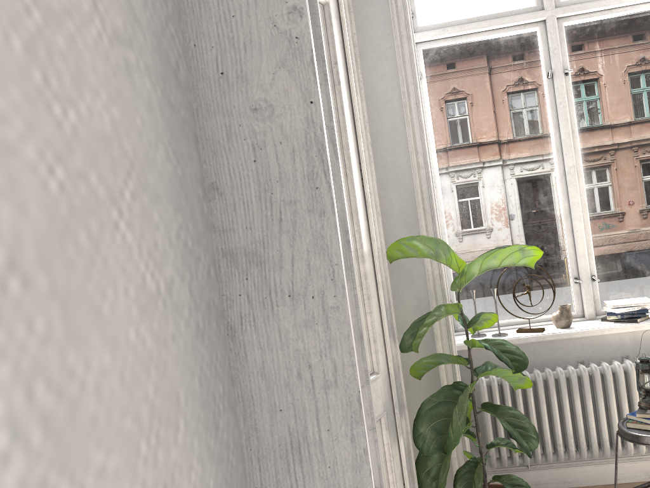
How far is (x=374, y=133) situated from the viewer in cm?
319

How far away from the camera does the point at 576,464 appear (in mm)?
3372

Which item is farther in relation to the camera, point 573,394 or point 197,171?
point 573,394

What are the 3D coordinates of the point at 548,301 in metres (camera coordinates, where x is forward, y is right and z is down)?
(3.60, 1.43, 0.34)

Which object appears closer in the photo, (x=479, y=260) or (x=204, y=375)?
(x=204, y=375)

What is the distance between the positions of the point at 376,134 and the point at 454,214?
32.8 inches

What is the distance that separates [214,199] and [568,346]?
353 cm

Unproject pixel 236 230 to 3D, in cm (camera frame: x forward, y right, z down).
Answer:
(23, -4, -1)

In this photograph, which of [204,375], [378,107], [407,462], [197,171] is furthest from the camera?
[378,107]

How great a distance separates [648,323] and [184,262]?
3626 millimetres

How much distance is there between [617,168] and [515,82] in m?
0.83

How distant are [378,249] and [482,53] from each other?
1799 mm

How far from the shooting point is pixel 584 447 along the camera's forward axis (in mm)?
3195

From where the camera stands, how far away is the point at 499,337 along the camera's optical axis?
11.1 ft

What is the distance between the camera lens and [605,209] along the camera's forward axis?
11.6 feet

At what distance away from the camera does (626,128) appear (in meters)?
3.51

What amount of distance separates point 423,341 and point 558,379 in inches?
32.1

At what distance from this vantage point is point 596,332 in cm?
328

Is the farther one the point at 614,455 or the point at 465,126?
the point at 465,126

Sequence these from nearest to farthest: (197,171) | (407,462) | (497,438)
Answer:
(197,171)
(407,462)
(497,438)

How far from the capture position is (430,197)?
3151mm

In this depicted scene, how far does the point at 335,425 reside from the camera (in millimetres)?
227

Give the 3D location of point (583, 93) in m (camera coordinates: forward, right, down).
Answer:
(3.54, 1.62, -0.98)
